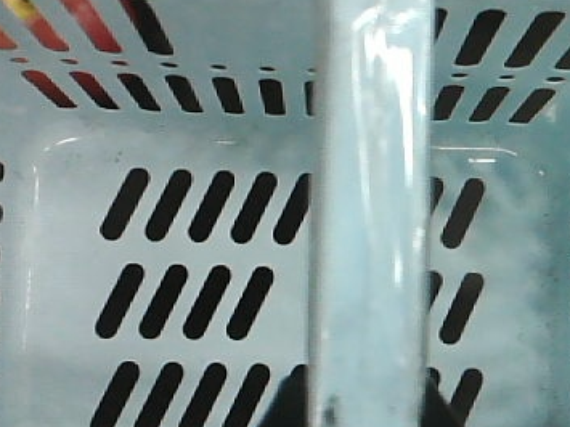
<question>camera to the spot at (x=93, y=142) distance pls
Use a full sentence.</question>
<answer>Along the camera's viewing axis, the spot at (x=93, y=142) is 34.7 centimeters out.</answer>
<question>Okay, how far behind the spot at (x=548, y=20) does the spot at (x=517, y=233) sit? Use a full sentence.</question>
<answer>Measured from the camera, the spot at (x=517, y=233) sits behind the spot at (x=548, y=20) by 9.3 centimeters.</answer>
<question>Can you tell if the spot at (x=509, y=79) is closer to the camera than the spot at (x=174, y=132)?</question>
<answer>Yes</answer>
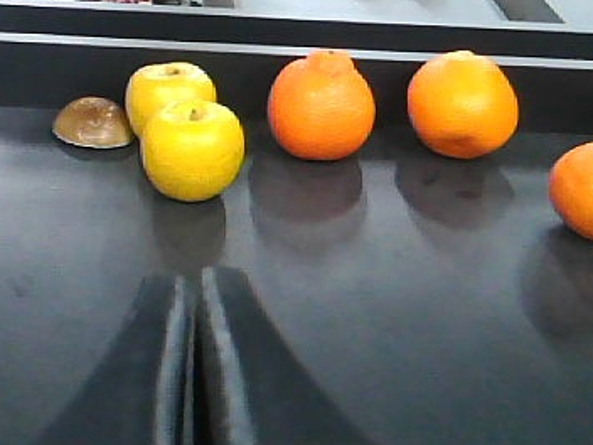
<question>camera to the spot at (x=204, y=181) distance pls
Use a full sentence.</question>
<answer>Along the camera's viewing axis, the spot at (x=204, y=181) is 64.8 centimeters out.</answer>
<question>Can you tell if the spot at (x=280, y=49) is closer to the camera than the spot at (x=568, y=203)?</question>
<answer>No</answer>
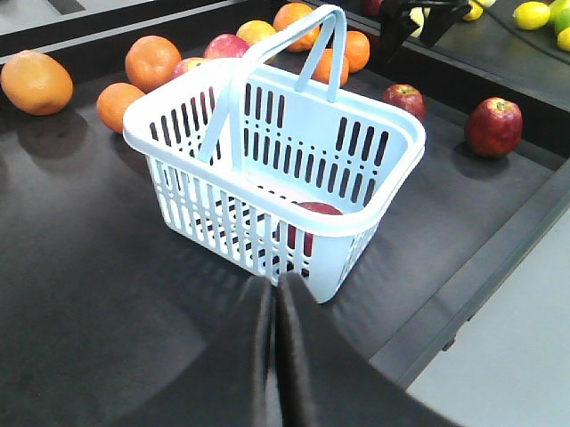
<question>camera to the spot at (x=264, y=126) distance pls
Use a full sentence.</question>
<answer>Along the camera's viewing axis, the spot at (x=264, y=126) is 56.2 centimeters out.</answer>
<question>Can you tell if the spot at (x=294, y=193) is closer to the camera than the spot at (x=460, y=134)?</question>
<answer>Yes</answer>
